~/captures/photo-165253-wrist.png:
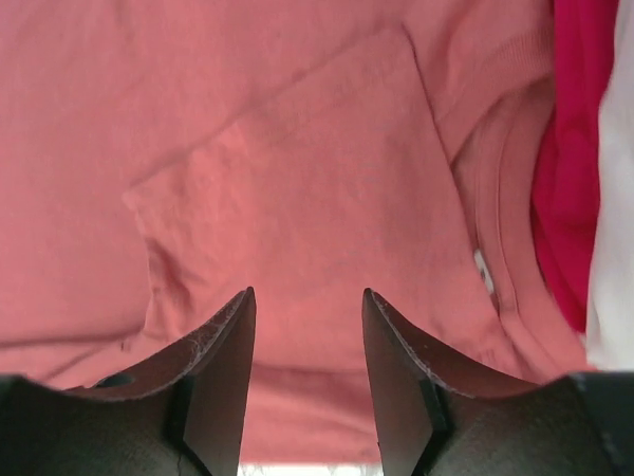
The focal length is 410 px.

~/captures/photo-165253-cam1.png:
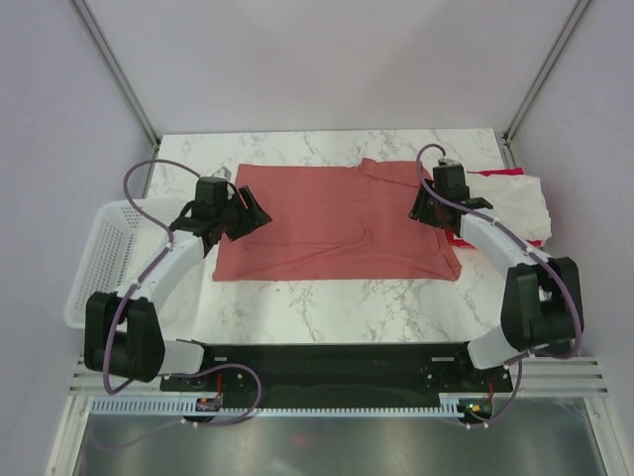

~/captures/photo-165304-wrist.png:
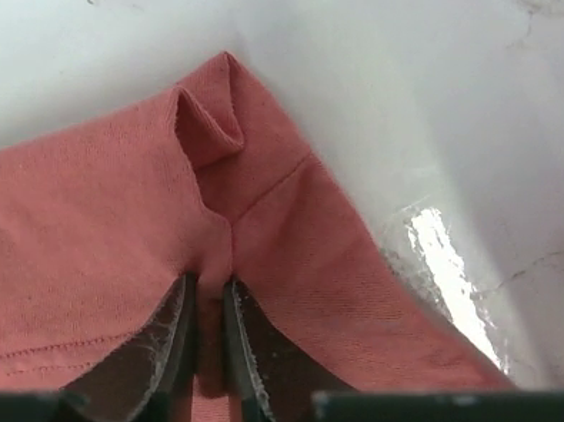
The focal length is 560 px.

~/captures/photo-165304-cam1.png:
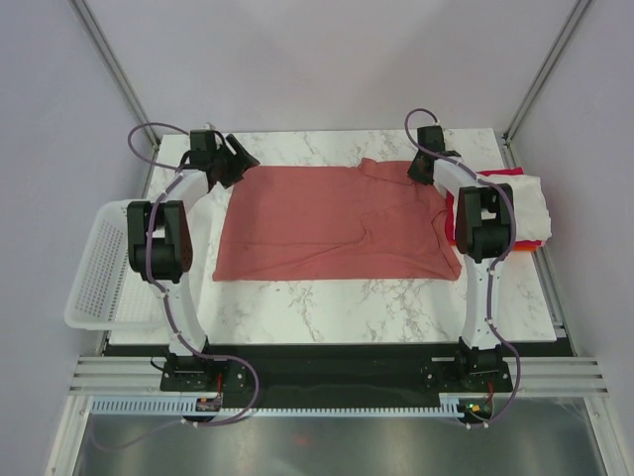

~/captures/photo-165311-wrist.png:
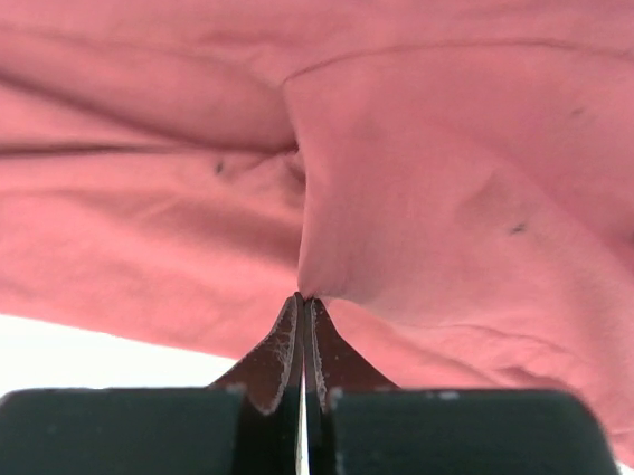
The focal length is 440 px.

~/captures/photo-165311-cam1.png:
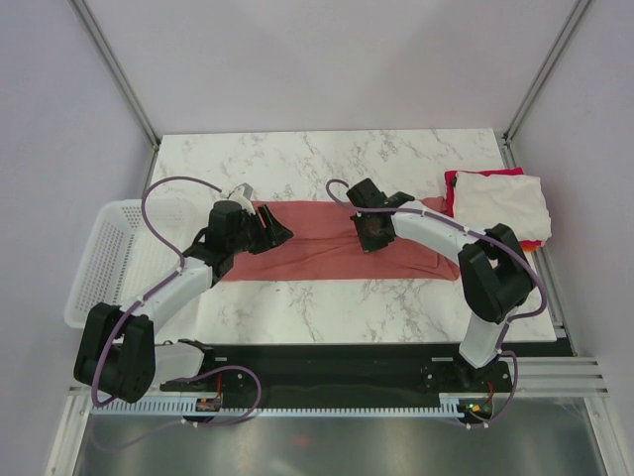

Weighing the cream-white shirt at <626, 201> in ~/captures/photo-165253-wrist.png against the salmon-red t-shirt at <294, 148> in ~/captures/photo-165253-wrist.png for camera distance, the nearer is the cream-white shirt.
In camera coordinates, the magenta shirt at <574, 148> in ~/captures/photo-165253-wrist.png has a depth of 161 mm.
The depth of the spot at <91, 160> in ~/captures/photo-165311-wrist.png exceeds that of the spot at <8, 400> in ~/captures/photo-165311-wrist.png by 119 mm.
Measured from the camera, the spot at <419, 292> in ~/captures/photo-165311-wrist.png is 171 mm away.
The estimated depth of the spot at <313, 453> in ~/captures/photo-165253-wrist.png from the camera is 263 mm.
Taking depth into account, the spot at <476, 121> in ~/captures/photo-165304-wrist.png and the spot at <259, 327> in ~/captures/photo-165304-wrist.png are 75 mm apart.
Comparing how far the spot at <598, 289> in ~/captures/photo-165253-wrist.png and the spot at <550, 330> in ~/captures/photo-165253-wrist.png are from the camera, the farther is the spot at <550, 330> in ~/captures/photo-165253-wrist.png.
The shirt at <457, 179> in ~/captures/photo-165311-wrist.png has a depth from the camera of 156 mm.
